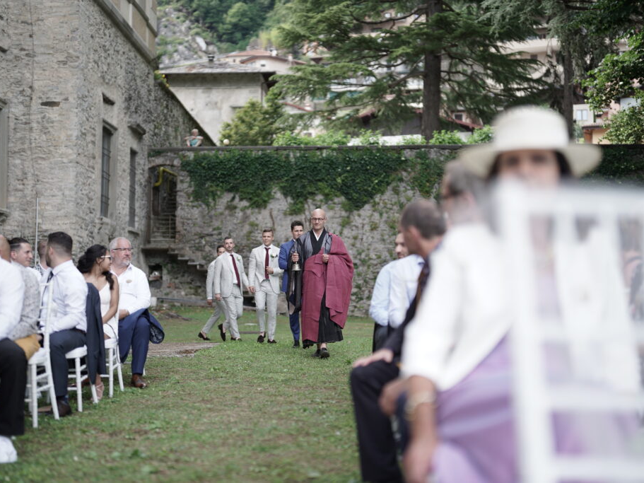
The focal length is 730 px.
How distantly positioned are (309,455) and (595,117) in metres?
44.1

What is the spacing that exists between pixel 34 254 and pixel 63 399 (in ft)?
31.1

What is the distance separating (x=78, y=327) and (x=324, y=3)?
2025 centimetres

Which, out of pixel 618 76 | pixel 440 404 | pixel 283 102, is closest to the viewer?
pixel 440 404

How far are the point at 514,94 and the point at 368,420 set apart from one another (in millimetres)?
23849

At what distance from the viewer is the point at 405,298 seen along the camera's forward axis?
597 centimetres

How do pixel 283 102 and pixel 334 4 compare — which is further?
pixel 283 102

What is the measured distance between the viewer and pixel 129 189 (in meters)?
20.1

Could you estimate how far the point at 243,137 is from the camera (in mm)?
37014

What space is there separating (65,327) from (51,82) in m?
9.54

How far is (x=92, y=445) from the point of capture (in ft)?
16.7

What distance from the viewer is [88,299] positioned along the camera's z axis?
256 inches

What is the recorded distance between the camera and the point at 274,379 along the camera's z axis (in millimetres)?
8271

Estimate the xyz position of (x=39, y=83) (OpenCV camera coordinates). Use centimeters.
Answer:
(-559, -313, 1441)

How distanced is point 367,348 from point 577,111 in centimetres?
4473

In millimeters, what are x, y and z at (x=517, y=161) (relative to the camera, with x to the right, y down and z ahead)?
(642, -262, 2390)

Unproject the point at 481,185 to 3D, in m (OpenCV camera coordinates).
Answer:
(0.51, -0.18, 2.33)

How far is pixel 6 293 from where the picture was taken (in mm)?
4932

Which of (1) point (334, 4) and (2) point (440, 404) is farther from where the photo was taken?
(1) point (334, 4)

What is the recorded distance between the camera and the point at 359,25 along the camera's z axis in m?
25.1

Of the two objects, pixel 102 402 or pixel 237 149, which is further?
pixel 237 149

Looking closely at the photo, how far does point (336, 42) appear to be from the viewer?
25.1 meters

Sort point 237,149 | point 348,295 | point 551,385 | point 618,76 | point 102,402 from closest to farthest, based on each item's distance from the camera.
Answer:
point 551,385 < point 102,402 < point 348,295 < point 618,76 < point 237,149
